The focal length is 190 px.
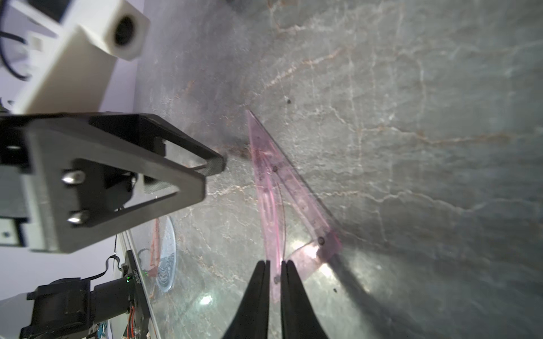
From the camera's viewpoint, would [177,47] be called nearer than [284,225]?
No

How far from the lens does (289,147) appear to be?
0.418ft

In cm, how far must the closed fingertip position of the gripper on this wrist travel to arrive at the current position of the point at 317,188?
4.9

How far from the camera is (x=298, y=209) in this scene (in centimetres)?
12.0

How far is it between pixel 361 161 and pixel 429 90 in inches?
1.48

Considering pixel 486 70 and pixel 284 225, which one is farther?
pixel 284 225

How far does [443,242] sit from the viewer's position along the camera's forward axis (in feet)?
0.238

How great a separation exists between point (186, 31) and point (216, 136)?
18.2 cm

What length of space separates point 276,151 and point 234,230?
7.8 centimetres

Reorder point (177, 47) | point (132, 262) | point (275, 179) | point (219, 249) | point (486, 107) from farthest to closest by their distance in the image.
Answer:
point (132, 262)
point (177, 47)
point (219, 249)
point (275, 179)
point (486, 107)

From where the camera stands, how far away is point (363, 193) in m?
0.094

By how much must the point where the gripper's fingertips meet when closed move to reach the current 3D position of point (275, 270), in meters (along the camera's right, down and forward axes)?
(0.001, 0.015, 0.030)

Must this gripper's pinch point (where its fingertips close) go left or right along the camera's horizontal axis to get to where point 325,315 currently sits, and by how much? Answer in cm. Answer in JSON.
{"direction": "right", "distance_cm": 2.9}

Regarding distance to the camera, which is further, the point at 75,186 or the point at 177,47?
the point at 177,47

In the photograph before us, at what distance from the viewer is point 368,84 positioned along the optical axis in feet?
0.309

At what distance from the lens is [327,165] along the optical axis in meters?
0.107

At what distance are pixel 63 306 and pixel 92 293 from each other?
0.144ft

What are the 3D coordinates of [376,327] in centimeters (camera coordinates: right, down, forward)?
(4.8, 7.0, 8.7)

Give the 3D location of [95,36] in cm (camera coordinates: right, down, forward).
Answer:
(-9.2, -6.2, 9.8)

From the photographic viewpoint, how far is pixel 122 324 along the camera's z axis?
1.276 ft

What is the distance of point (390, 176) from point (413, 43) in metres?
0.055

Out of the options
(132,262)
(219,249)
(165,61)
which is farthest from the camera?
(132,262)

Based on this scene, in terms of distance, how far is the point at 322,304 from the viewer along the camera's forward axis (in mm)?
106

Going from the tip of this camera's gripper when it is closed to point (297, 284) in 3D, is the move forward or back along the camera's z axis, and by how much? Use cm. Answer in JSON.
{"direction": "back", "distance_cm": 1.8}

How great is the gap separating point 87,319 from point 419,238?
513 mm

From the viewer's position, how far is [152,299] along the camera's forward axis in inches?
12.66

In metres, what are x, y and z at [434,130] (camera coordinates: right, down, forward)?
(0.065, -0.013, 0.076)
